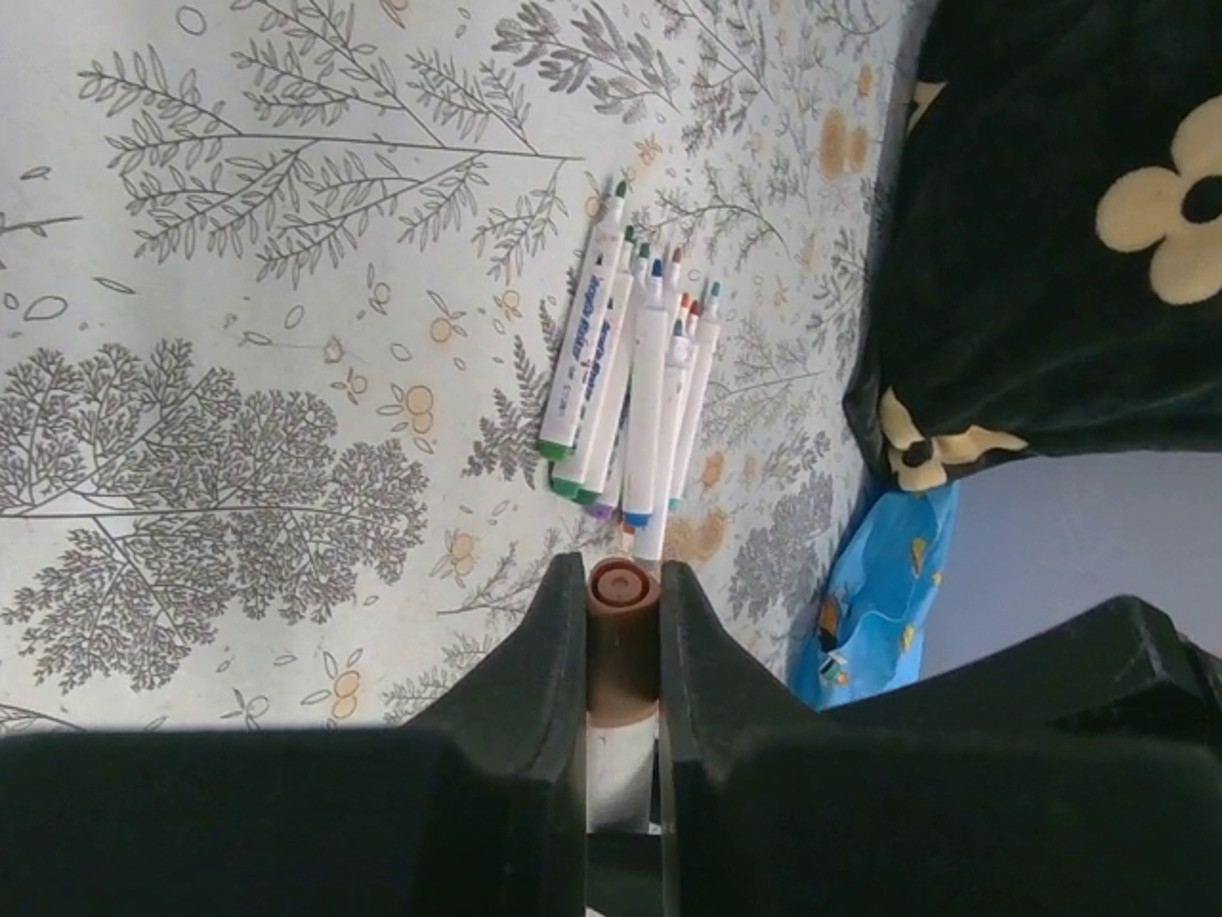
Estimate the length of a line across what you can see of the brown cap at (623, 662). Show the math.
Physical size ≈ 2.7 cm
Edge pixels: (623, 558), (623, 725)
Size in pixels = 725 − 558 = 167 px
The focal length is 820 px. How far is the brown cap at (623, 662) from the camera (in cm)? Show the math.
Depth = focal length × physical size / size in pixels = 820 × 2.7 / 167 = 13.3 cm
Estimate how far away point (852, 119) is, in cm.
50.1
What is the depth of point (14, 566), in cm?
18.2
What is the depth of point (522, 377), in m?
0.307
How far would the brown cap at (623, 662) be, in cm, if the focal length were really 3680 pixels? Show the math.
Depth = focal length × physical size / size in pixels = 3680 × 2.7 / 167 = 59.5 cm
